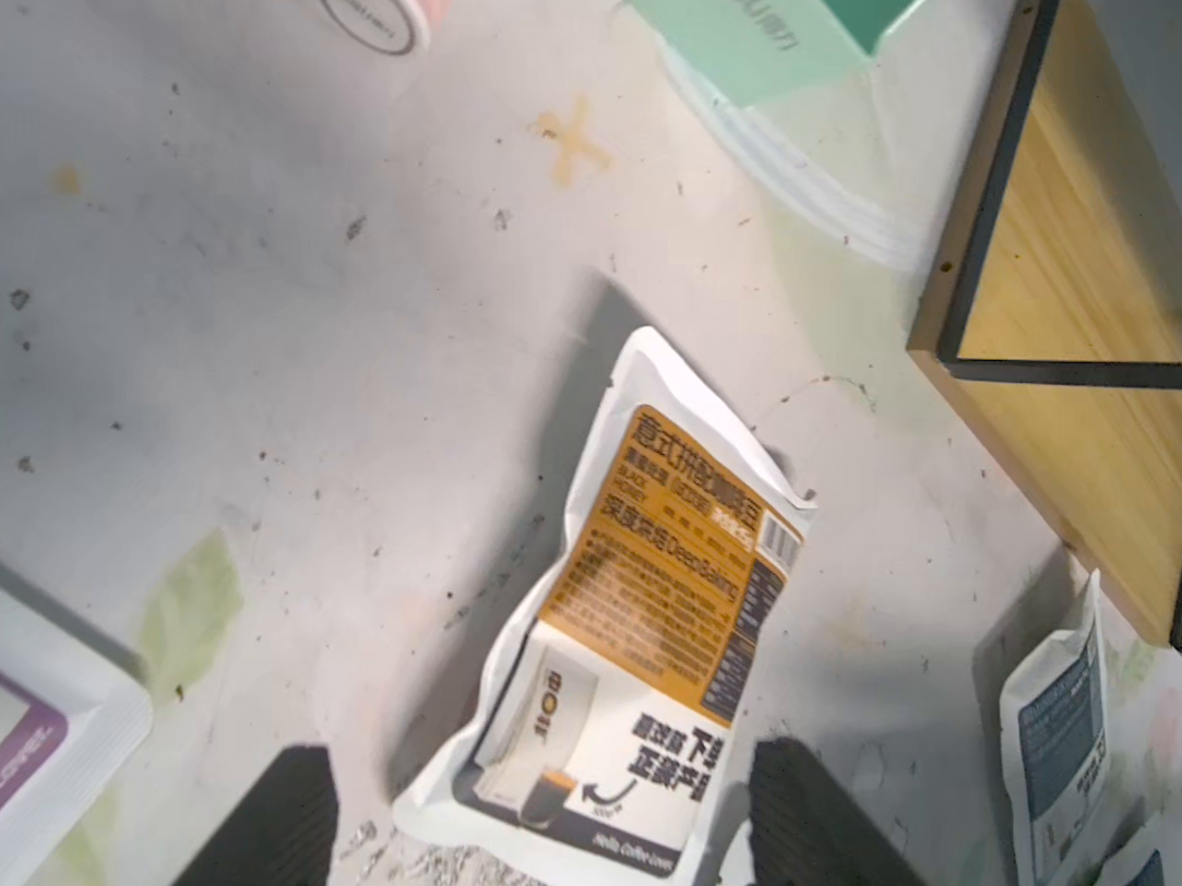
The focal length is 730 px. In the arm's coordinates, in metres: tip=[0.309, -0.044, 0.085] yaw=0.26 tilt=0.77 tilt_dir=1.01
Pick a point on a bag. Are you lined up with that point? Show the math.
Bag: at (581, 774)
Spot straight below the gripper: (341, 601)
Gap right in the picture ≈ 0.054 m
Gap up in the picture ≈ -0.045 m
Picture right, in the arm's axes = (cos(yaw), sin(yaw)) = (cos(0.26), sin(0.26)) = (0.966, 0.257)
Picture up, in the arm's axes = (-sin(yaw), cos(yaw)) = (-0.257, 0.966)
Move = gap right × picture right + gap up × picture up = 0.054 × (0.966, 0.257) + (-0.045) × (-0.257, 0.966) = (0.064, -0.030) m
New position = tip + move = (0.309, -0.044) + (0.064, -0.030) = (0.373, -0.074) m
Distance to move = √(0.064² + (-0.030)²) = 0.071 m
Lined up (within 0.02 m)? 0.071 ≥ 0.02, so no
